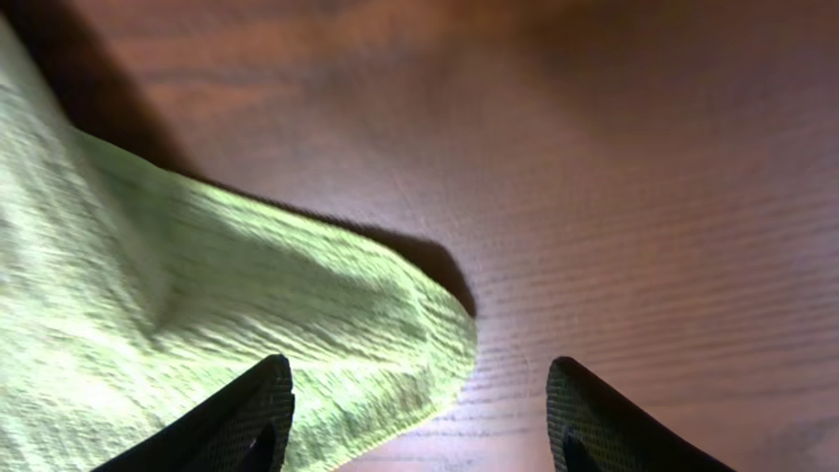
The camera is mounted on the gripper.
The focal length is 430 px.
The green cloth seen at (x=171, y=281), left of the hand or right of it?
left

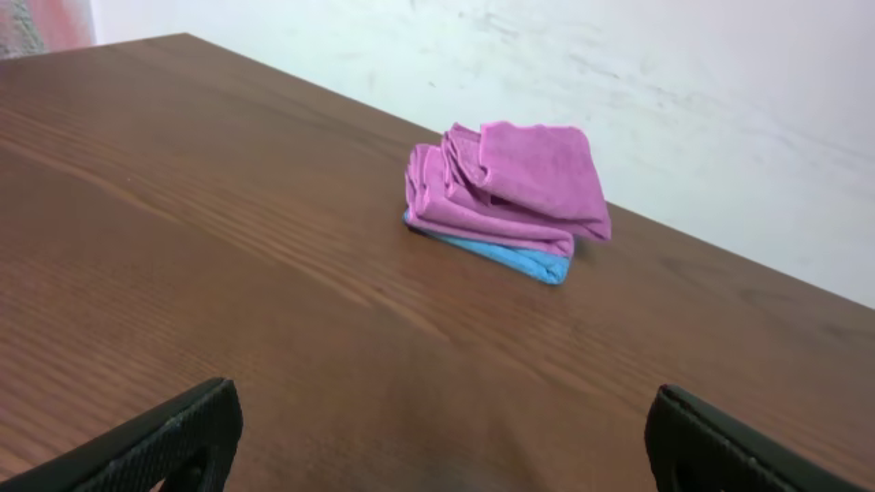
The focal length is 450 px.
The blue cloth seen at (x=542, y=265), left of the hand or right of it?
right

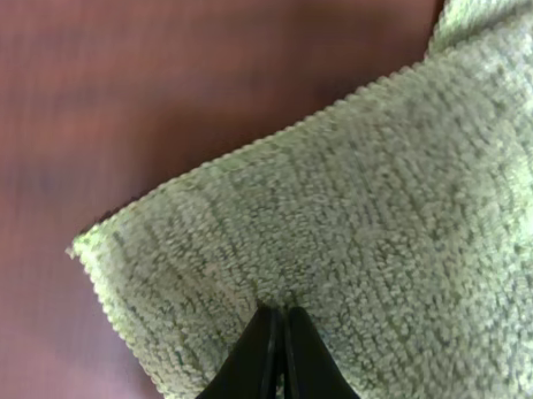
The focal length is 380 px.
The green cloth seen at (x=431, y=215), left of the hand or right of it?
right

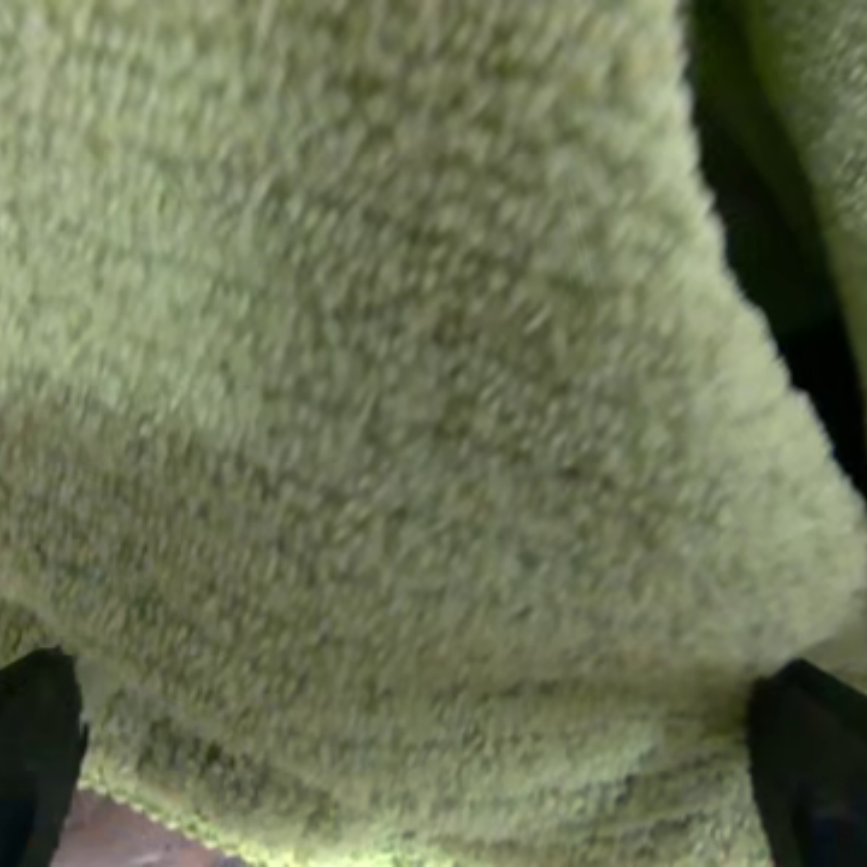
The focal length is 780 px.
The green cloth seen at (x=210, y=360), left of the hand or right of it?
left

